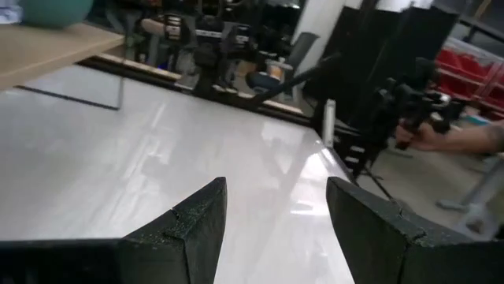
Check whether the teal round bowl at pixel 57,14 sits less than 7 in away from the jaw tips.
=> No
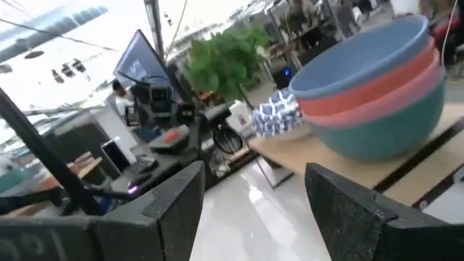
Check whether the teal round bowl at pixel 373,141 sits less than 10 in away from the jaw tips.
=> Yes
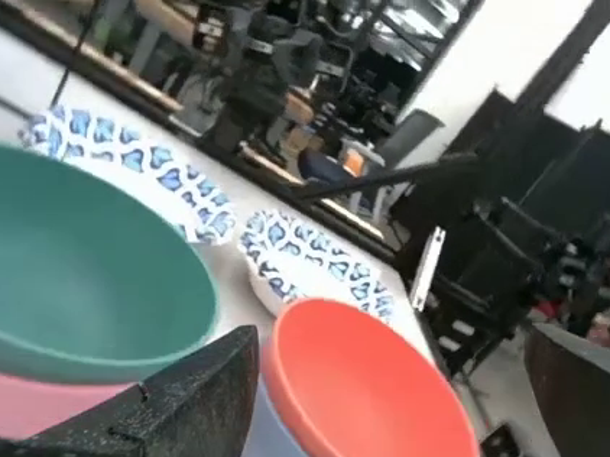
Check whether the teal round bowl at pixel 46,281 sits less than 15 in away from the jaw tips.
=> Yes
